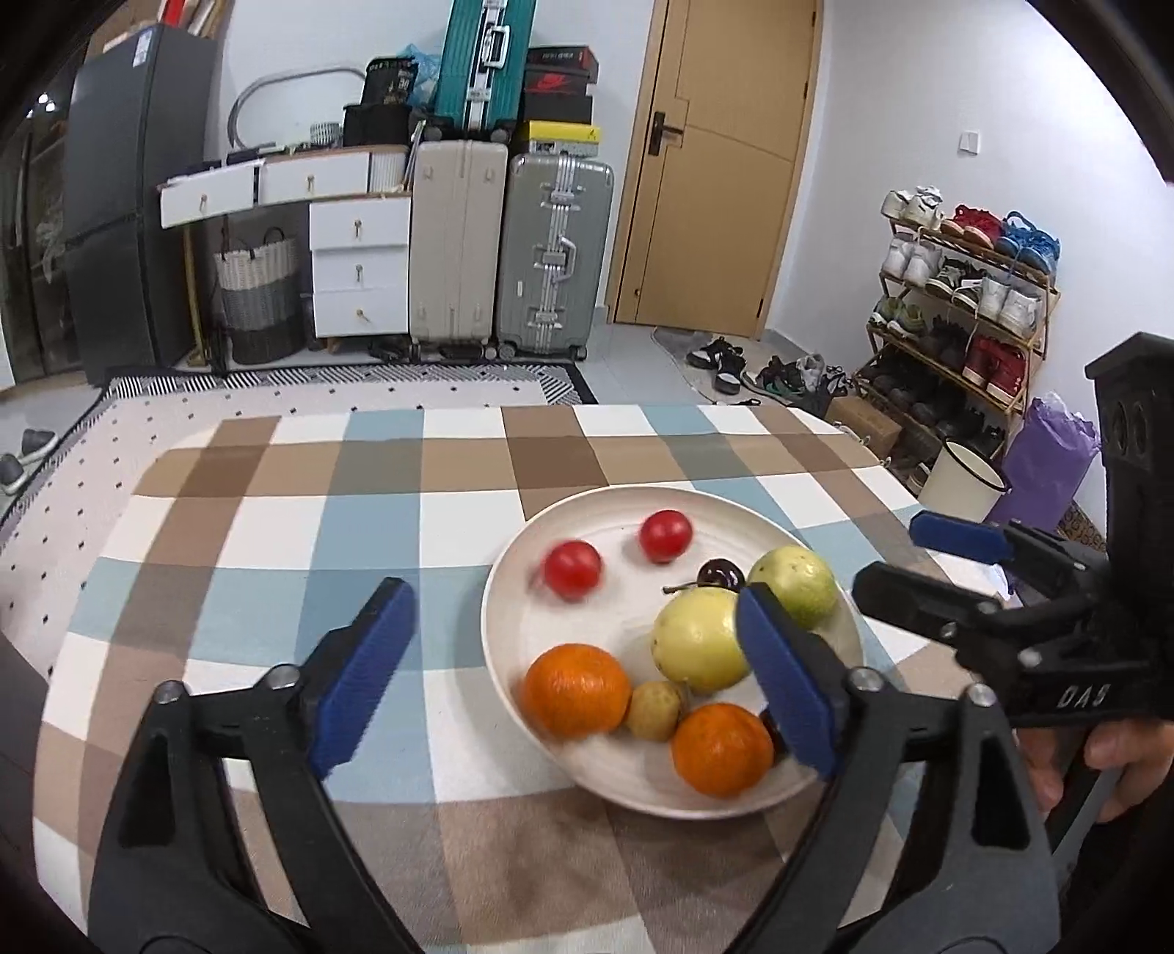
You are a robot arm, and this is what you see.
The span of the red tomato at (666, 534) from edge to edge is 31 mm.
